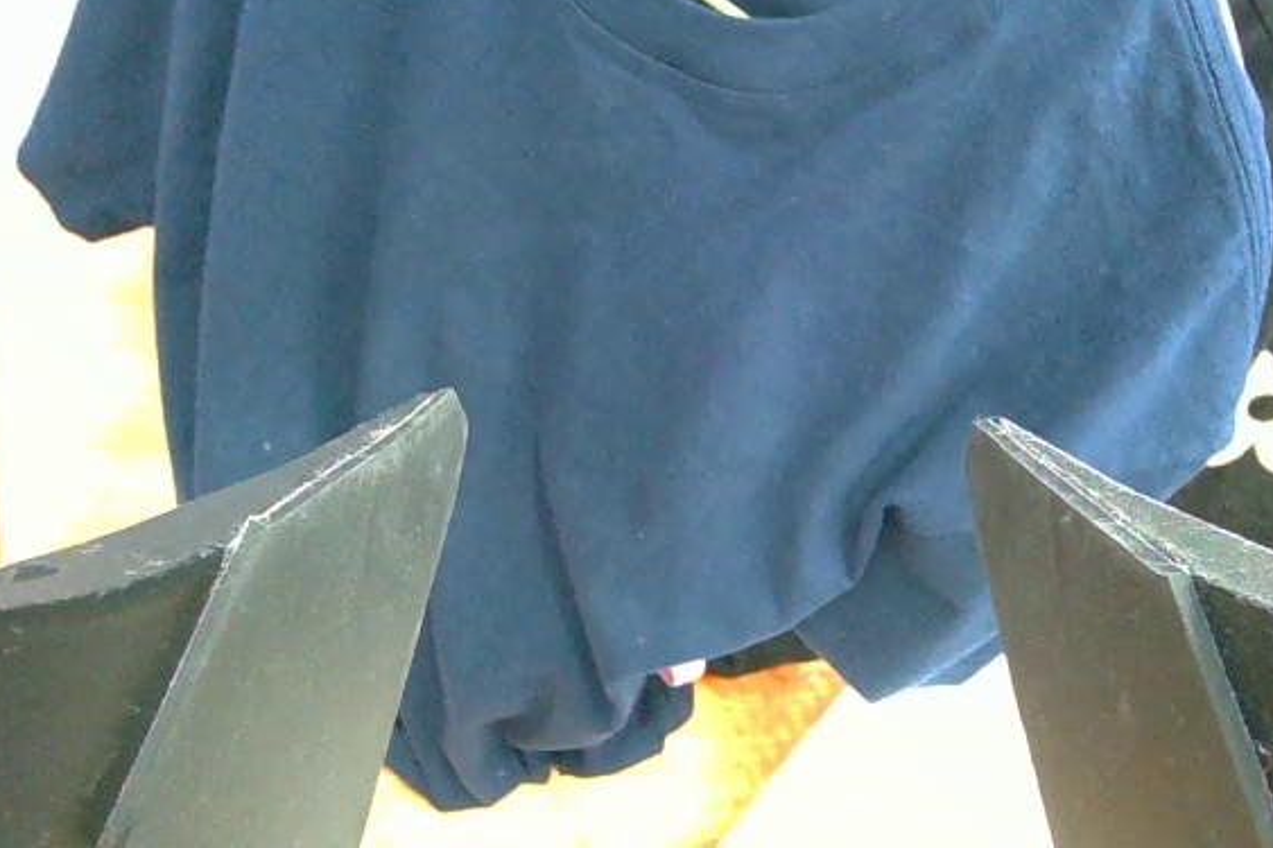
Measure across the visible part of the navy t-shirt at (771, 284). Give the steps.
Real span ≈ 38.4 cm
Opposite edges: (157, 284), (1265, 284)
Span in the image = 1265 − 157 = 1108 px
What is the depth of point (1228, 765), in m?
0.071
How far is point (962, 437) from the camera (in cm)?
25.8
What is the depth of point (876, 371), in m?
0.259
